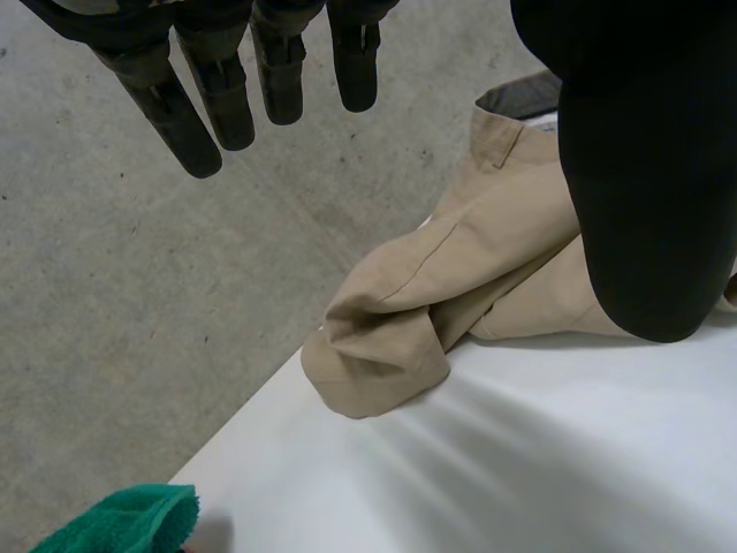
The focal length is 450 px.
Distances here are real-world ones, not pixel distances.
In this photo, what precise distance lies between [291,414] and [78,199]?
359mm

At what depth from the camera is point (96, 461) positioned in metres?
0.556

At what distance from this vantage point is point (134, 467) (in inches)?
22.51

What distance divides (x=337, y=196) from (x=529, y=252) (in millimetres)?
403

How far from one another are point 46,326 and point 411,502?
1.598ft

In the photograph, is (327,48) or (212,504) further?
(327,48)

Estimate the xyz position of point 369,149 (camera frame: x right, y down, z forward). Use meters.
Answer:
(-0.001, -0.195, 0.670)

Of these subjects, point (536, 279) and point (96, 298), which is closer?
point (536, 279)

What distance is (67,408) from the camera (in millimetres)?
541

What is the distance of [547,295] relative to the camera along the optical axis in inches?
11.07

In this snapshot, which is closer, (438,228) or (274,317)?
(438,228)

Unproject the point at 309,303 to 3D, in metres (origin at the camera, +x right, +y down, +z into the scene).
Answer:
(-0.086, 0.033, 0.647)

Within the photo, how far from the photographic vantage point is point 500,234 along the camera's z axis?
30.1 centimetres

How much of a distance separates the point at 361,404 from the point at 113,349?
1.216 ft

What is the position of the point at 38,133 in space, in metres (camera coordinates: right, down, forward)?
(-0.380, -0.169, 0.514)

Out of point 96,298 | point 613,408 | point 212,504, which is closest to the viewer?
point 613,408

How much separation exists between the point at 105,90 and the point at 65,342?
30.6 cm

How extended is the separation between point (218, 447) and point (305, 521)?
0.271 m

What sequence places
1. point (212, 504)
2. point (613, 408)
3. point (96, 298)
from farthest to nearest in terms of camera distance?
1. point (96, 298)
2. point (212, 504)
3. point (613, 408)

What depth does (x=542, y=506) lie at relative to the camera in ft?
0.700

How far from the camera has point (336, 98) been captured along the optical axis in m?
0.647

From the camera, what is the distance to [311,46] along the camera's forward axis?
632 millimetres

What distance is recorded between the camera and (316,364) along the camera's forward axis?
34.6cm
